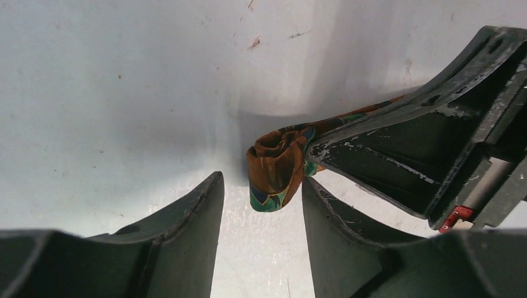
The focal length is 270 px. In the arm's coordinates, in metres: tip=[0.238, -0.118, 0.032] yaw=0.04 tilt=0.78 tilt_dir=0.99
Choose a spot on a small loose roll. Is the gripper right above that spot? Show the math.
Small loose roll: at (273, 166)
Where the gripper would land: (259, 180)
Gap right in the picture ≈ 0.007 m
Gap up in the picture ≈ 0.007 m
Picture right, in the arm's axes = (cos(yaw), sin(yaw)) = (cos(0.04), sin(0.04)) = (0.999, 0.040)
Picture up, in the arm's axes = (-sin(yaw), cos(yaw)) = (-0.040, 0.999)
Move = gap right · picture right + gap up · picture up = 0.007 · (0.999, 0.040) + 0.007 · (-0.040, 0.999) = (0.007, 0.007) m
Target = tip + move = (0.238, -0.118) + (0.007, 0.007) = (0.245, -0.111) m
Length of the move = √(0.007² + 0.007²) = 0.010 m
Lined up (within 0.02 m)? 0.010 < 0.02, so yes
